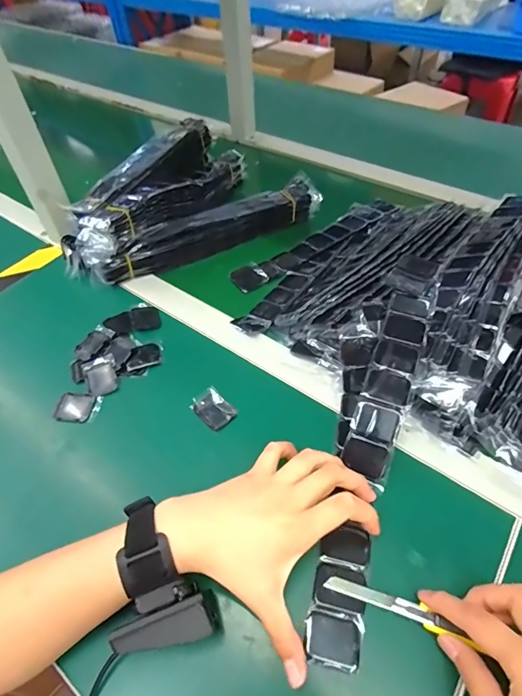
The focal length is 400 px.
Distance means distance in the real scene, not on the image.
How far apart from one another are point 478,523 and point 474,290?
22.2 cm

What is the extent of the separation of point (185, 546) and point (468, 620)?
0.192 metres

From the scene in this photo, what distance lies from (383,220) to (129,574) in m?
0.565

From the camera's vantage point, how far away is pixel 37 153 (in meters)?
0.530

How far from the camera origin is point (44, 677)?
609mm

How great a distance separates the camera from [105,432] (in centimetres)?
41.7

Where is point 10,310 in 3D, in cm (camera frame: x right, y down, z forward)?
(-35.8, -5.3, 57.3)

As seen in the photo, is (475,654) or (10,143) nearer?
(475,654)

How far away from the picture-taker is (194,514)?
0.293 metres

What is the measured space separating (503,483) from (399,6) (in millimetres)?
1433

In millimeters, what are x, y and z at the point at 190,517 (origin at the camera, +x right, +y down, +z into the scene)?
(-51, 123, 290)

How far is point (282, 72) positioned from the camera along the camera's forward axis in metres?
1.681

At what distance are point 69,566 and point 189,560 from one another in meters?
0.086

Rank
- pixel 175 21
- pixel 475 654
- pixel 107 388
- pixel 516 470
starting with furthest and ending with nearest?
pixel 175 21, pixel 107 388, pixel 516 470, pixel 475 654

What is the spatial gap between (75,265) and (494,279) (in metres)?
0.516

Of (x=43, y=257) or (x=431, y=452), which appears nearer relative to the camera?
(x=431, y=452)

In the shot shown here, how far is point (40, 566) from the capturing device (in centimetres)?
28.6

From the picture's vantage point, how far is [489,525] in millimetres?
344

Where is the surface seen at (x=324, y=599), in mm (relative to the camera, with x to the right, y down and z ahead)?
(49, 193, 307)

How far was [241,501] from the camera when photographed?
304 mm

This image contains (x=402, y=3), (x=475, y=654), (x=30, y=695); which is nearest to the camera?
(x=475, y=654)

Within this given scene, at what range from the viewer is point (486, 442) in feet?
1.223

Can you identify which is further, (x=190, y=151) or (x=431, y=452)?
(x=190, y=151)
